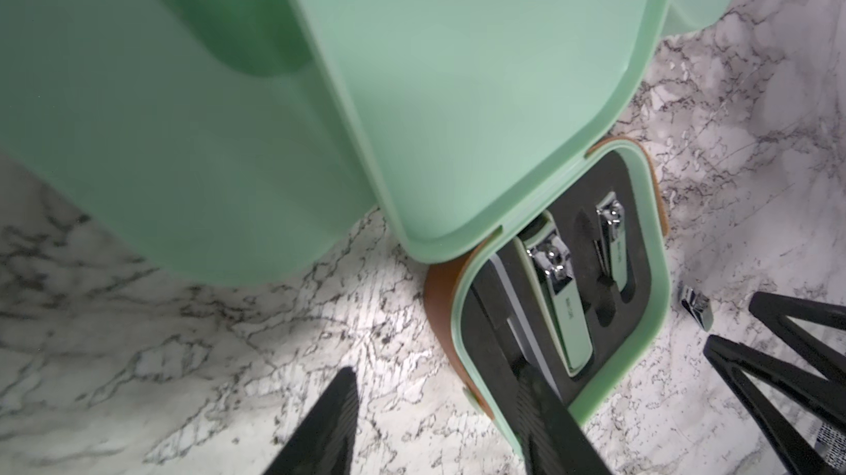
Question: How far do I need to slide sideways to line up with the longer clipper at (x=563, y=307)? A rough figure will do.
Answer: Right: 5 centimeters

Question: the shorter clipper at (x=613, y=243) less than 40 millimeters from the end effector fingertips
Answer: No

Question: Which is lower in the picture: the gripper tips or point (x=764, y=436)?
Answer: Point (x=764, y=436)

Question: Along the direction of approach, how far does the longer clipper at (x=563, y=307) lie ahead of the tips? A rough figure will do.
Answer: 4 centimeters

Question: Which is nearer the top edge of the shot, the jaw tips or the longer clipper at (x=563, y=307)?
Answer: The longer clipper at (x=563, y=307)

